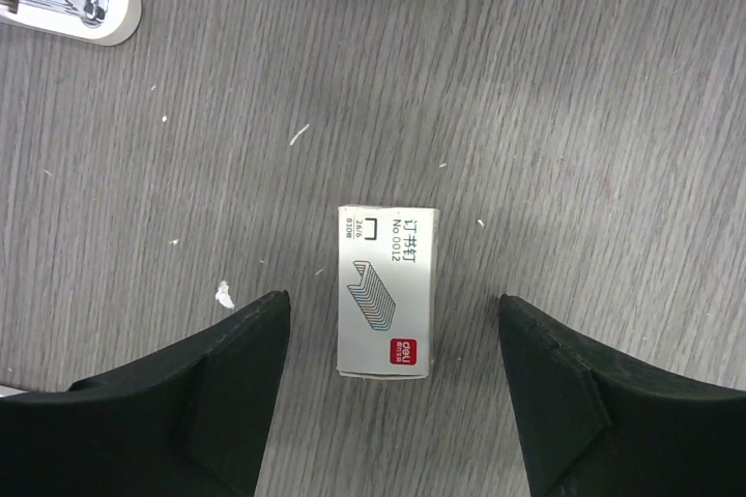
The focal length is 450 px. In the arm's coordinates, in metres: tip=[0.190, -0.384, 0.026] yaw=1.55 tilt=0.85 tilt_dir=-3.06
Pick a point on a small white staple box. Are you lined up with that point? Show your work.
Small white staple box: pixel (386, 233)
Where the gripper would land if it went straight down: (393, 304)
Gap right in the image ≈ 0.000 m
Gap up in the image ≈ 0.024 m
Image right, in the arm's axes = (cos(yaw), sin(yaw)) = (cos(1.55), sin(1.55)) = (0.021, 1.000)
Image up, in the arm's axes = (-sin(yaw), cos(yaw)) = (-1.000, 0.021)
Move = gap right × image right + gap up × image up = 0.000 × (0.021, 1.000) + 0.024 × (-1.000, 0.021) = (-0.024, 0.001) m
New position = tip + move = (0.190, -0.384) + (-0.024, 0.001) = (0.166, -0.383) m
Distance to move = √((-0.024)² + 0.001²) = 0.024 m
Lined up (within 0.02 m)? 0.024 ≥ 0.02, so no
